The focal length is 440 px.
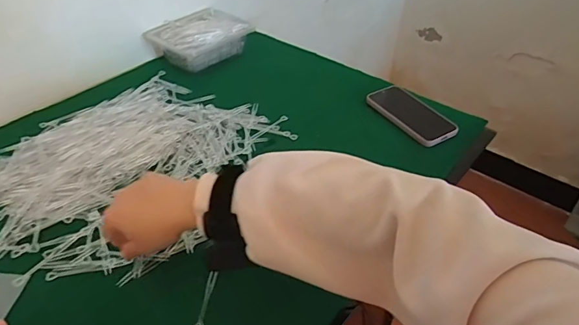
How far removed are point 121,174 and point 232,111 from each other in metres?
0.211

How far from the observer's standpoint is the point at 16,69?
29.62 inches

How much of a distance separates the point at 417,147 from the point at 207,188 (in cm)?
41.4

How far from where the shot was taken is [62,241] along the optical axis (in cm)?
53.9

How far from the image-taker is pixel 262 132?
70.7cm

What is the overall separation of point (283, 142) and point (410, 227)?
0.385 metres

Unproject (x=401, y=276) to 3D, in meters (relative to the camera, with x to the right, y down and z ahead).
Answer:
(0.088, 0.089, 0.337)

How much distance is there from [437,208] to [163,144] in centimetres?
45.4

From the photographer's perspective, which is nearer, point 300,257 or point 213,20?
point 300,257

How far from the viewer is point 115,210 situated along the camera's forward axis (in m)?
0.444

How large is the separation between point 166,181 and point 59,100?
460 mm

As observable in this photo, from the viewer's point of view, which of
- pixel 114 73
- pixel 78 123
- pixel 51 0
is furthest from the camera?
pixel 114 73

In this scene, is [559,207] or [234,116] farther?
[559,207]

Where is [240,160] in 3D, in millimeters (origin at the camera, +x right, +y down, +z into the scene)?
(-71, -3, 651)

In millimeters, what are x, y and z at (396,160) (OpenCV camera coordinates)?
(182, -3, 738)

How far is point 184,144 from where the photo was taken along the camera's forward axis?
67.2 centimetres

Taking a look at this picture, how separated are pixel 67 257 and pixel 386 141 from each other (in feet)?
1.631

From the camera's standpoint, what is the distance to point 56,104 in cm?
78.8

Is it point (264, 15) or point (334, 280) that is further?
point (264, 15)

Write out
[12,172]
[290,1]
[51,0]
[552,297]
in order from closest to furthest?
1. [552,297]
2. [12,172]
3. [51,0]
4. [290,1]

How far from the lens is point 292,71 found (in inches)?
33.35

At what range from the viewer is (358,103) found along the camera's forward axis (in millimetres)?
771

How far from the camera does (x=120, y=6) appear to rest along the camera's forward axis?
821 mm
